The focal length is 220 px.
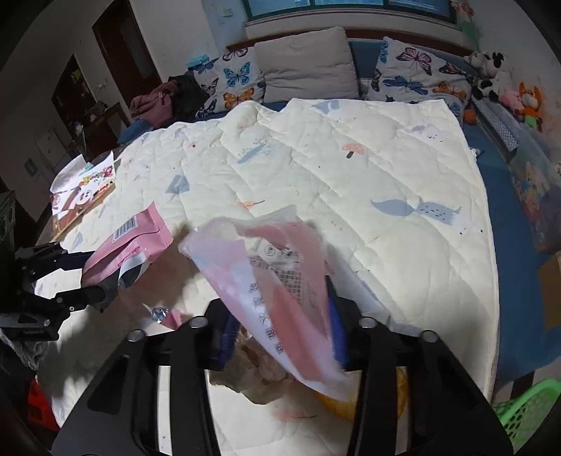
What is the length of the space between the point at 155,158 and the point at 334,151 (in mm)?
340

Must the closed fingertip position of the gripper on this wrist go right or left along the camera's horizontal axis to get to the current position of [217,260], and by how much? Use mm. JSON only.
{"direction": "left", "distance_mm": 28}

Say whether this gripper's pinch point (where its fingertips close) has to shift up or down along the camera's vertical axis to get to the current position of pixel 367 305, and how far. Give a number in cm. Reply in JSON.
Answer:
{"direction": "down", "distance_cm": 2.0}

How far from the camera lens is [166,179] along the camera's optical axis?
29.9cm

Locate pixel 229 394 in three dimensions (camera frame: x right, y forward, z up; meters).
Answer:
(-0.038, 0.117, -0.120)

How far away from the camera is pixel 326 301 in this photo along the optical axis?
91 millimetres

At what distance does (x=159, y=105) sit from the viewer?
4.104 ft

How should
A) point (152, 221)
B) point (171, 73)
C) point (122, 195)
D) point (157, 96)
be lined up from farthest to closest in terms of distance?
point (171, 73)
point (157, 96)
point (122, 195)
point (152, 221)

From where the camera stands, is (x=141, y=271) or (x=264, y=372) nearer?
(x=264, y=372)

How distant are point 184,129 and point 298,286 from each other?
46.5 centimetres

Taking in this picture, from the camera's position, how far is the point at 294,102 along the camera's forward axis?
0.332 metres

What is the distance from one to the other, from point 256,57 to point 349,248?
1463 millimetres

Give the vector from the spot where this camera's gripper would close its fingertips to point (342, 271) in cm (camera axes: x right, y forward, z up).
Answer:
(4.5, 3.0, 0.2)

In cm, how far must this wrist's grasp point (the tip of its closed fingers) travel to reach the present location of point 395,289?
8.4

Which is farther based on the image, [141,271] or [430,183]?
[430,183]

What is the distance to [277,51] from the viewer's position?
101.0 cm

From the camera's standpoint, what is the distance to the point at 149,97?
1.218 metres

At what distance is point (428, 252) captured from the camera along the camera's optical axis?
5.84 inches

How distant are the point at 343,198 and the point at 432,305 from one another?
12.7cm

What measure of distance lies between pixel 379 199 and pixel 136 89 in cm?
307.7

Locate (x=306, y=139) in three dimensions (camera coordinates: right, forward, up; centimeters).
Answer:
(3.2, 27.1, 11.6)

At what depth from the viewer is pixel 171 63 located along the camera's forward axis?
137.2cm

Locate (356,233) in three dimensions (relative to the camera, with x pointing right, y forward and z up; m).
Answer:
(0.062, 0.176, -0.006)

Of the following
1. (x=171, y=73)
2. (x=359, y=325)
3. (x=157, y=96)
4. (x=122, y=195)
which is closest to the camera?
(x=359, y=325)

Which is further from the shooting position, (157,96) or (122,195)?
(157,96)

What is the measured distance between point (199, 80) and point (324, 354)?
179.2cm

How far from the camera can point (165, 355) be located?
60mm
